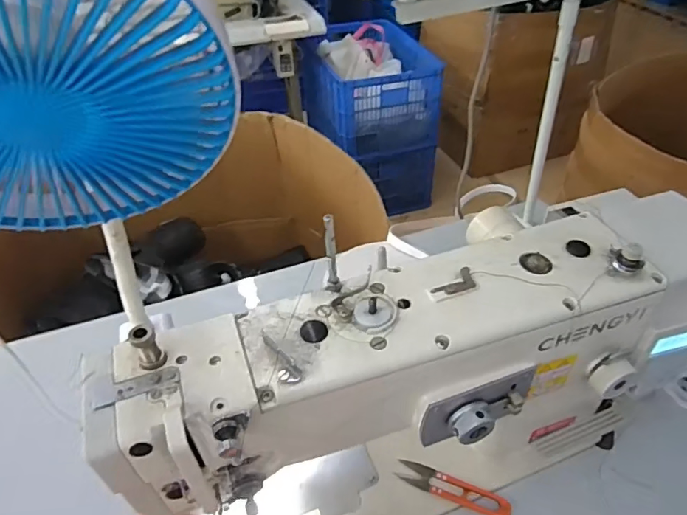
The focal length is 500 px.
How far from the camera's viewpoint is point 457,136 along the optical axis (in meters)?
2.443

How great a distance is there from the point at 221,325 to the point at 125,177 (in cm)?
14.8

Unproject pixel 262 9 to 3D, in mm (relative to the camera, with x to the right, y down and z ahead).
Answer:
(-272, -841, 1753)

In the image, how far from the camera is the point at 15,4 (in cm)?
20.4

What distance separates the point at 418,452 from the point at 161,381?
298 mm

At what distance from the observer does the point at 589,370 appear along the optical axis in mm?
445

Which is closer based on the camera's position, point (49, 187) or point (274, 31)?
point (49, 187)

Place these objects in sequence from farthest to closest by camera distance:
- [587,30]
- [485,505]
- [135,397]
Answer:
[587,30], [485,505], [135,397]

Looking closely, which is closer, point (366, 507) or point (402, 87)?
point (366, 507)

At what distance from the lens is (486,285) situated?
1.303ft

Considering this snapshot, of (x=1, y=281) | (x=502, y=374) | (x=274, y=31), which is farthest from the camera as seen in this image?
(x=274, y=31)

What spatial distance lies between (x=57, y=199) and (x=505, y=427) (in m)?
0.446

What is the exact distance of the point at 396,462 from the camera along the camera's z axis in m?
0.521

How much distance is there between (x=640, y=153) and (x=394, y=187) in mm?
1013

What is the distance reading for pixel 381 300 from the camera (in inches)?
15.12

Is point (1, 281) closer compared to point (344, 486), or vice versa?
point (344, 486)

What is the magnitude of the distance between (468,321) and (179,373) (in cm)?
21.0

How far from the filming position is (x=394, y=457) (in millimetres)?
523

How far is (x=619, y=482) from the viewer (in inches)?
19.52

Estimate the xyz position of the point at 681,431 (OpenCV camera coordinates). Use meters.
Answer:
(0.380, 0.195, 0.533)

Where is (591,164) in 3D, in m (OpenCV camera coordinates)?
(0.665, -0.250, 1.311)

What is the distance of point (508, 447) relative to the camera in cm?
50.4

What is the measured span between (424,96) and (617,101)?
86.3cm
